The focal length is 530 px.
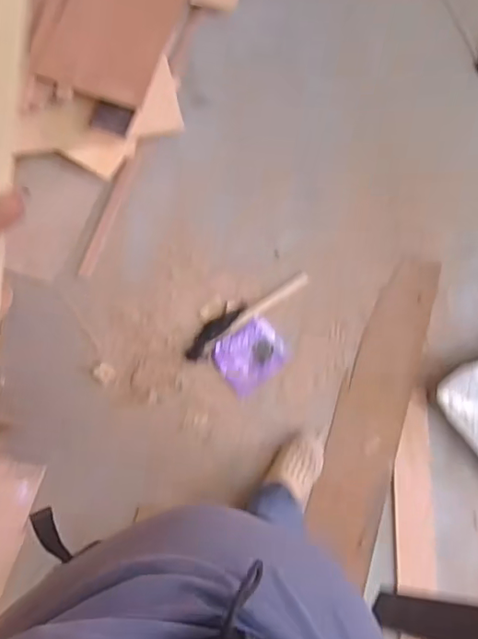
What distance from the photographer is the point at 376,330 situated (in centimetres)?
141.2

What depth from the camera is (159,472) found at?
137.6 centimetres

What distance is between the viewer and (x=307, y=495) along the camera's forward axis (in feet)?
4.260

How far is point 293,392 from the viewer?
139.5 cm

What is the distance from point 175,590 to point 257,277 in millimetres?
1186

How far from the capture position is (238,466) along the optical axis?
1.356 m

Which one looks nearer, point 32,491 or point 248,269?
point 32,491

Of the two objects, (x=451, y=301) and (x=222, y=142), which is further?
(x=222, y=142)

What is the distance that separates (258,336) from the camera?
4.665 ft

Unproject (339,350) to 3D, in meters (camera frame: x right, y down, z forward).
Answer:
(0.272, 0.085, 1.422)

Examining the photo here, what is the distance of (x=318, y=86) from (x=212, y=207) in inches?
17.70

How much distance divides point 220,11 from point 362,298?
0.992 metres

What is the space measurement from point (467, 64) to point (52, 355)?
4.834ft

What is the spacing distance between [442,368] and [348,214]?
48.6 cm

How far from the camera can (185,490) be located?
53.81 inches

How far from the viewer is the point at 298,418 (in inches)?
53.63

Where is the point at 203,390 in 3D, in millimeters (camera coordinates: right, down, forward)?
(-95, 187, 1390)

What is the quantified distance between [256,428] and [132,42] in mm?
1090

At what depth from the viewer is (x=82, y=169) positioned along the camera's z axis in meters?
1.483

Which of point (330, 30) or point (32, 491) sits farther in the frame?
point (330, 30)

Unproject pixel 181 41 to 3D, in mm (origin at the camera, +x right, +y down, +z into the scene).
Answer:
(-179, -869, 1644)
